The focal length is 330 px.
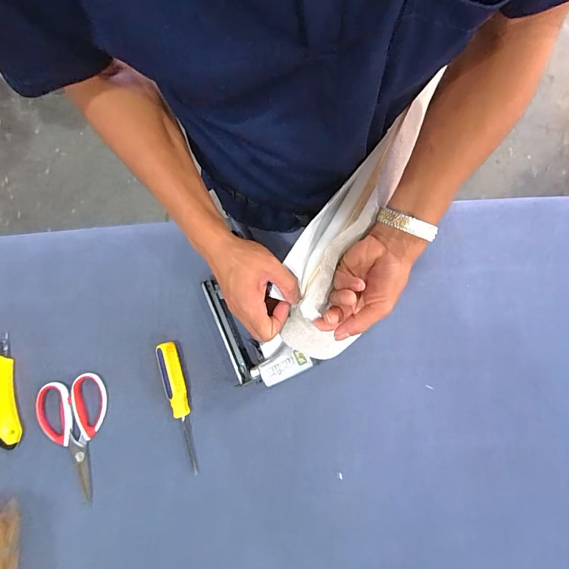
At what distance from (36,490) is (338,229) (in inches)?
22.48

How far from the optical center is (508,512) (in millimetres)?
500

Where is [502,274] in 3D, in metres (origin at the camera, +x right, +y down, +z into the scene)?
(0.380, -0.018, 0.568)

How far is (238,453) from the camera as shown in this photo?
0.52 metres

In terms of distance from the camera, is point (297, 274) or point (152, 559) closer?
point (297, 274)

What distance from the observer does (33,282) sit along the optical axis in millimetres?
576

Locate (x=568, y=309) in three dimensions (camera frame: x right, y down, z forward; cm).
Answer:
(49.1, 4.3, 56.3)

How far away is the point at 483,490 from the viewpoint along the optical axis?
0.51 meters

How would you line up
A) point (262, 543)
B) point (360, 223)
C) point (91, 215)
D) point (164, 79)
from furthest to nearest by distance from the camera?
1. point (91, 215)
2. point (262, 543)
3. point (360, 223)
4. point (164, 79)

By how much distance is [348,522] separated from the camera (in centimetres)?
51.8

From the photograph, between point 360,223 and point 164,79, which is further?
point 360,223

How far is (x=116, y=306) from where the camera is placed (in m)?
0.56

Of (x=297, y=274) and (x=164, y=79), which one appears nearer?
(x=164, y=79)

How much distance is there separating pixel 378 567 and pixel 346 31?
67.2 cm

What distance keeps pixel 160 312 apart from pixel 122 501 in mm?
282

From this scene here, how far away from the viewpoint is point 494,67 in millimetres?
268

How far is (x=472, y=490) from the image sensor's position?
50.8 cm

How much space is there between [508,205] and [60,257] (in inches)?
31.46

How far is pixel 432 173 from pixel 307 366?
31.8cm

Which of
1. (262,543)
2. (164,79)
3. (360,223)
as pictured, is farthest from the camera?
(262,543)

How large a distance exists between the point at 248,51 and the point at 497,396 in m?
0.60

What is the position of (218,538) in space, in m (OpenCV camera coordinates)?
(-0.099, 0.379, 0.520)

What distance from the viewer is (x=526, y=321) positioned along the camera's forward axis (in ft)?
1.84
